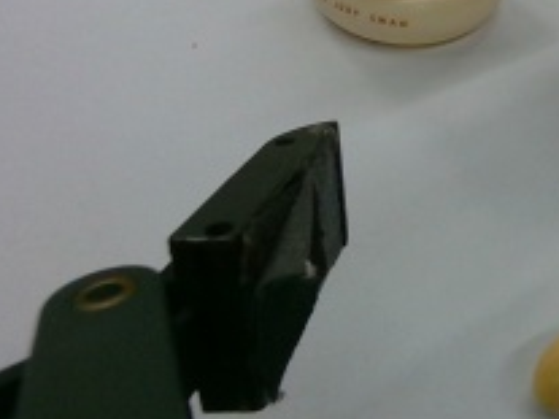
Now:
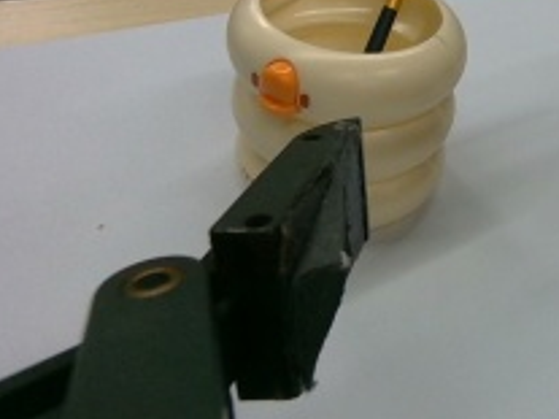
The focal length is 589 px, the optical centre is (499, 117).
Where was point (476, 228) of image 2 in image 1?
[540, 44]
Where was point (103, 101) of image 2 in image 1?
out of view
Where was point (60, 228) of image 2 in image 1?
[158, 48]
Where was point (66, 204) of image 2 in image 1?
[160, 30]
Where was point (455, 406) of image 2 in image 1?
[529, 180]
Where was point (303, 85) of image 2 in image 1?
out of view
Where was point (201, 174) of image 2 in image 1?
[276, 6]
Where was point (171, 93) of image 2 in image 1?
out of view
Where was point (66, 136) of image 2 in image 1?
out of view
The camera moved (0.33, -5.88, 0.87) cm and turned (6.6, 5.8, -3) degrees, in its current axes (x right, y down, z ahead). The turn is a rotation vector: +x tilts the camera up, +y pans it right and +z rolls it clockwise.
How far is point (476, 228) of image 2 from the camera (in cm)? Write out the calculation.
In image 1: (540, 44)
Lens distortion: small
Without the rotation = (540, 44) rotated by (-6.6, -5.8, 3) degrees = (482, 113)
Parallax in y = 113 - 228 = -115 px
Pixels from centre = 113 - 117 = -4 px
Depth = (focal length · move down - pixels from centre · move ahead) / parallax = (589 · (-5.88) - (-4) · 0.87) / (-115) = (-3463.32 - (-3.48)) / (-115) = -3459.84 / (-115) = 30.1 cm
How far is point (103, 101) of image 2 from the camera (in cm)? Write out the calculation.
In image 1: out of view, so can't triangulate
Depth by eye ≈ 32.0 cm
